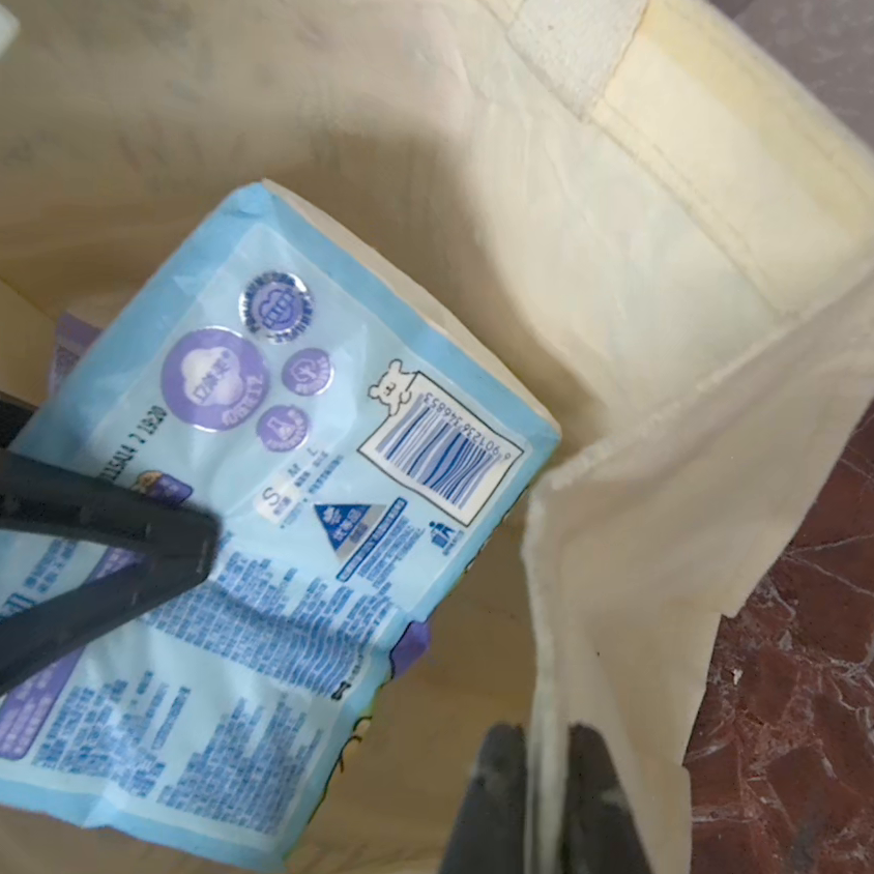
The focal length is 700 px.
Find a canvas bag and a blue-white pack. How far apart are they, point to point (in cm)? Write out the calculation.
Canvas bag: pixel (294, 1), depth ~ 21.6 cm
Blue-white pack: pixel (266, 394), depth ~ 16.2 cm
Gap in the image plane ~ 11.1 cm
Depth gap = 21.6 - 16.2 = 5.4 cm
Straight-line distance = sqrt(gap in the image plane**2 + depth gap**2) = sqrt(11.1**2 + 5.4**2) = 12.3 cm
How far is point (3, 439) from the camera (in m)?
0.156
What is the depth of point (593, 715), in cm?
9.9
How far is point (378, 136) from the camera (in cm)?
24.5
